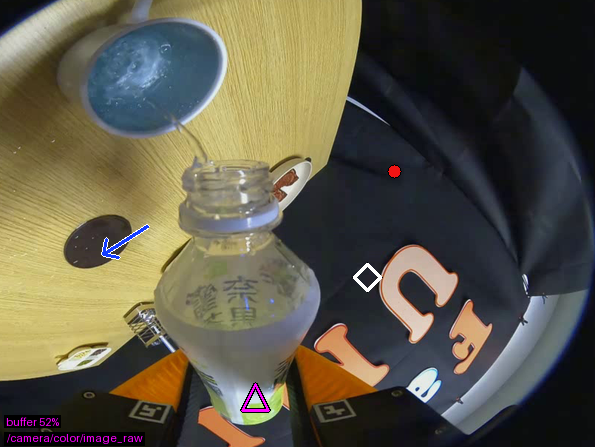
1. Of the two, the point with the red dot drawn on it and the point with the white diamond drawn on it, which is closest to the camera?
The point with the white diamond drawn on it.
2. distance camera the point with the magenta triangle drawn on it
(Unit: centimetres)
9.1 cm.
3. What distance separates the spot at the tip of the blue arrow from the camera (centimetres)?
26.1 cm.
